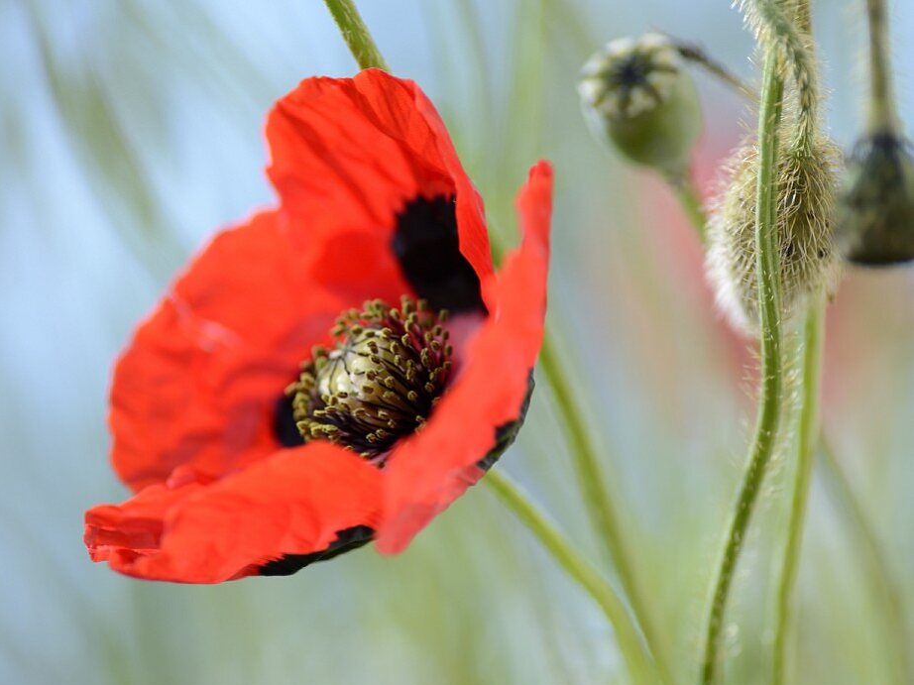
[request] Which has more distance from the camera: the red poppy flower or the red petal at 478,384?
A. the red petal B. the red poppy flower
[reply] B. the red poppy flower
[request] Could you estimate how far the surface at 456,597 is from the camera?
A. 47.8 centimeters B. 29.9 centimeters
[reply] B. 29.9 centimeters
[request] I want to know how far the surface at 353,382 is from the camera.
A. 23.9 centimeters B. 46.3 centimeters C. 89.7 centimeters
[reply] A. 23.9 centimeters
